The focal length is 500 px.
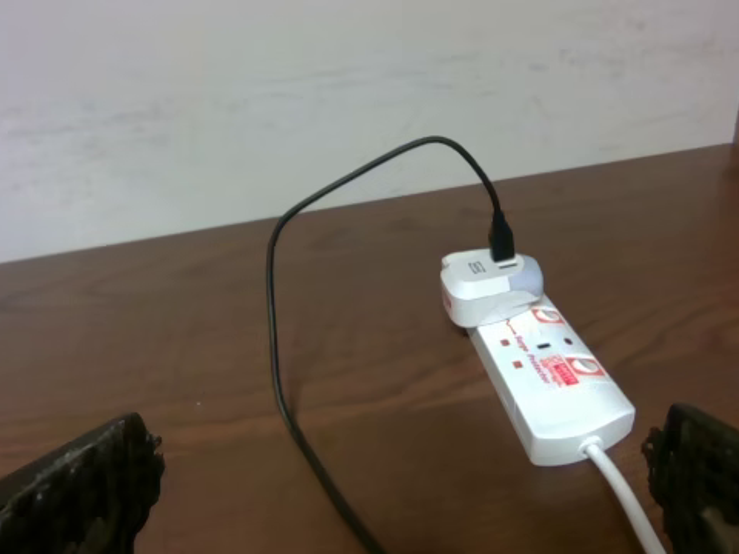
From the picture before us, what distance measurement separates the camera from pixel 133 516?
90mm

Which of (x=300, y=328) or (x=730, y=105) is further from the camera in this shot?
(x=730, y=105)

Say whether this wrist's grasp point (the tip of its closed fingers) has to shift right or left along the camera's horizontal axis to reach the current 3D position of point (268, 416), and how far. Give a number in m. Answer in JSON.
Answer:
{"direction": "left", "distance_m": 0.072}

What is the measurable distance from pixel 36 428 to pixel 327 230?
1.060ft

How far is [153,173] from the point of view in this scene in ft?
1.891

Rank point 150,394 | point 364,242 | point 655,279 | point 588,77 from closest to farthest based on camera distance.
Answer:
point 150,394 → point 655,279 → point 364,242 → point 588,77

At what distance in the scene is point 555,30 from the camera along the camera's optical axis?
0.543 m

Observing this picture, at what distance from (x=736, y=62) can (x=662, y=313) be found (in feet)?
1.405

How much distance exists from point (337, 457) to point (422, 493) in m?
0.057

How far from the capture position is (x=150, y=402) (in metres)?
0.369

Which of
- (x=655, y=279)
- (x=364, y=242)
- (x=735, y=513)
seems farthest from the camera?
(x=364, y=242)

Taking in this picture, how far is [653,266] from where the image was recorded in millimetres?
420

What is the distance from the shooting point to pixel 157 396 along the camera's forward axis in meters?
0.373

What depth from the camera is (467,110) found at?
0.579m

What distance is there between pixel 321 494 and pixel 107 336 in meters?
0.276

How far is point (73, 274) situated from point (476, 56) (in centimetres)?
50.9

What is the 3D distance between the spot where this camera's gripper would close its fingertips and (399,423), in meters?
0.228

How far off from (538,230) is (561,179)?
0.471 feet

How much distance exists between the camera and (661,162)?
2.004ft

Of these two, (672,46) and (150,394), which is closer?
(150,394)

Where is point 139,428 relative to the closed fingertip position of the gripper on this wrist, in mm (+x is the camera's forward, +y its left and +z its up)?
(-1, 47, 7)

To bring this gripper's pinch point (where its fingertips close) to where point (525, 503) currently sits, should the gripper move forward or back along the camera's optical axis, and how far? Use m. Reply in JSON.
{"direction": "forward", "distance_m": 0.159}

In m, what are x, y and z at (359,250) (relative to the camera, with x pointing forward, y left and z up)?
(0.520, 0.009, 0.028)

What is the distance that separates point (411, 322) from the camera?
403 millimetres

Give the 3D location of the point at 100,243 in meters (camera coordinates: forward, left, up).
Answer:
(0.614, 0.321, 0.040)

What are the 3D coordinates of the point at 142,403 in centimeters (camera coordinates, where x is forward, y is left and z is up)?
(36.9, 16.3, -9.2)
